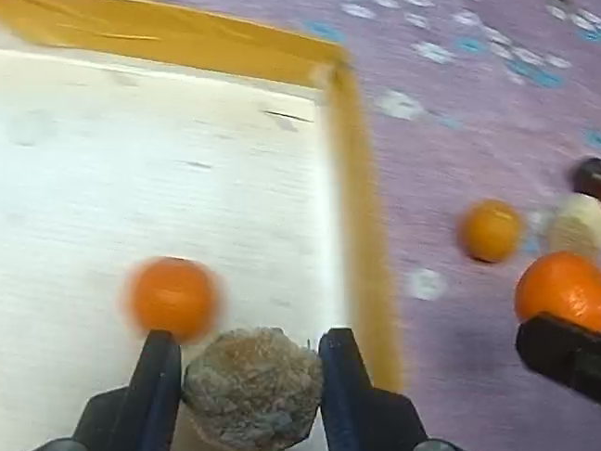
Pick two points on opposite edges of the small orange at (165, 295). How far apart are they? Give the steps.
Actual size ≈ 3.5 cm
Opposite edges: (127, 286), (220, 310)
Apparent size = √((220 - 127)² + (310 - 286)²) = 96 px
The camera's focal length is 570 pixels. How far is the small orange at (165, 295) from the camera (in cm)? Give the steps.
Depth = focal length × actual size / apparent size = 570 × 3.5 / 96 = 20.8 cm
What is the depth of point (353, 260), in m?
0.24
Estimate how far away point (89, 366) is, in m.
0.20
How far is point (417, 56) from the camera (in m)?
0.38
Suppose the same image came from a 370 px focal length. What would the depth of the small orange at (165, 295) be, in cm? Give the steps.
Depth = focal length × actual size / apparent size = 370 × 3.5 / 96 = 13.5 cm
